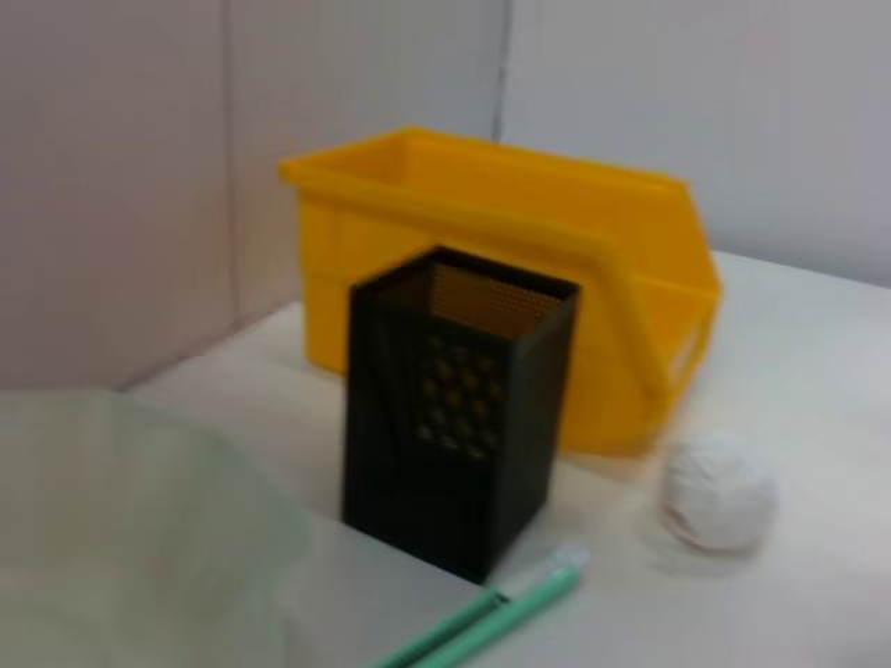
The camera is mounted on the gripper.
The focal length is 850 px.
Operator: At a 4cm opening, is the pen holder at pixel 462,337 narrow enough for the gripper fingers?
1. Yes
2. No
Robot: 2
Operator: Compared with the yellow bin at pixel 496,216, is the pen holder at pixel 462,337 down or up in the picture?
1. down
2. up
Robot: 1
